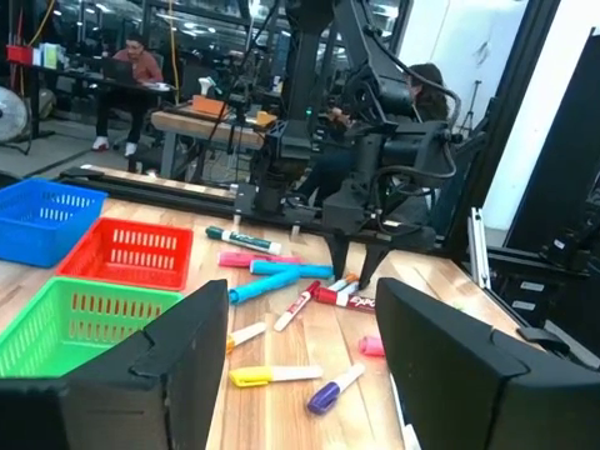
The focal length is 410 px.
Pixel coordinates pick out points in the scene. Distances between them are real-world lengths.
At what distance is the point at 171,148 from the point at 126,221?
4.454ft

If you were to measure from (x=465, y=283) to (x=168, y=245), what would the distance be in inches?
19.15

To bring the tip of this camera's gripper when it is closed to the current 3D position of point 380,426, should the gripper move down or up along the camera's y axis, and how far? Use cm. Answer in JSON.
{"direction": "down", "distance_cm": 14.8}

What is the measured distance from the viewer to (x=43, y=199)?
53.9 centimetres

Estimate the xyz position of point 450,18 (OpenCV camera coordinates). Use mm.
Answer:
(1323, -1827, 3680)

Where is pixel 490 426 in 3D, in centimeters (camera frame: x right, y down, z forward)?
(2.9, 3.1, 6.4)

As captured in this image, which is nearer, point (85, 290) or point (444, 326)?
point (444, 326)

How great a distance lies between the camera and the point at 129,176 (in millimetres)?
795

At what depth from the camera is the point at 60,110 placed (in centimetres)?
406.1

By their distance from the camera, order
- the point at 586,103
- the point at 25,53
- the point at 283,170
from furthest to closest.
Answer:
the point at 25,53 → the point at 586,103 → the point at 283,170

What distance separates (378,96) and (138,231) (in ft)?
1.110

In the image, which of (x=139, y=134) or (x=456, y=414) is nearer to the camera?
(x=456, y=414)

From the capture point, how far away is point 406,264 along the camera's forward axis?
0.714m

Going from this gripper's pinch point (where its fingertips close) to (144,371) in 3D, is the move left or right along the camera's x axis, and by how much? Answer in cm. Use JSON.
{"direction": "left", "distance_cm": 2.5}

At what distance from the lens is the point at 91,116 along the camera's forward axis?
163.17 inches

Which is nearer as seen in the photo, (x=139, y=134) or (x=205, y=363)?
(x=205, y=363)

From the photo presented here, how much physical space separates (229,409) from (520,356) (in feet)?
0.965

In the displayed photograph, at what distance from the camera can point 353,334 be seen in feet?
1.526

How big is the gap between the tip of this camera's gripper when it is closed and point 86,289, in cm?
28.8

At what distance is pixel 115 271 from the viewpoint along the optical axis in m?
0.470

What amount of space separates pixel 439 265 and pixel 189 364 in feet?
2.387

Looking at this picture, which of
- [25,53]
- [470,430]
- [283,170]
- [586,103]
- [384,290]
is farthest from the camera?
[25,53]

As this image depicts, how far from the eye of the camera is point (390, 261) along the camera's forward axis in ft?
2.322

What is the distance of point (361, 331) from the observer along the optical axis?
47.6 cm

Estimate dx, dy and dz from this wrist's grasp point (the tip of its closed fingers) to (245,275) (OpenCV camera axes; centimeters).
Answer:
(-7.6, 4.8, 43.3)

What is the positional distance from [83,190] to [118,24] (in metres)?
3.711

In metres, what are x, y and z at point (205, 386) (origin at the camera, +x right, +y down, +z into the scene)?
(-0.019, 0.033, 0.080)
